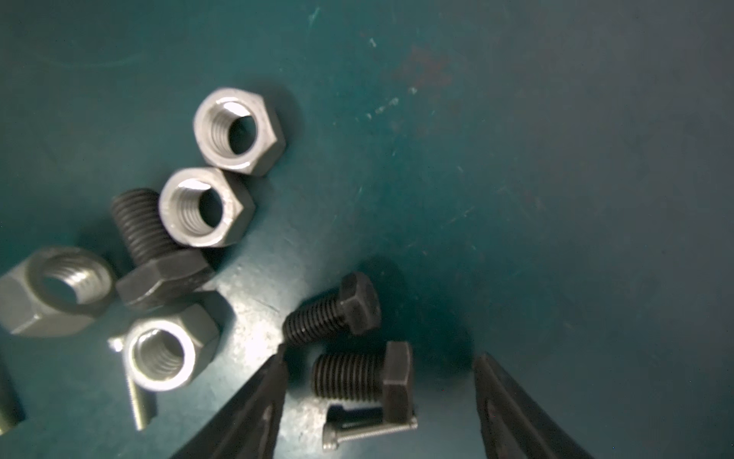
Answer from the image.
Starting at the black hex bolt near (348,311) in the picture, which direction, right or left, leads horizontally to the silver nut near (169,349)?
Answer: left
A robot computes the horizontal offset from the black hex bolt near (348,311) to the silver nut near (169,349) in image pixels, with x increasing rightward. Is that offset negative or positive?
Answer: negative
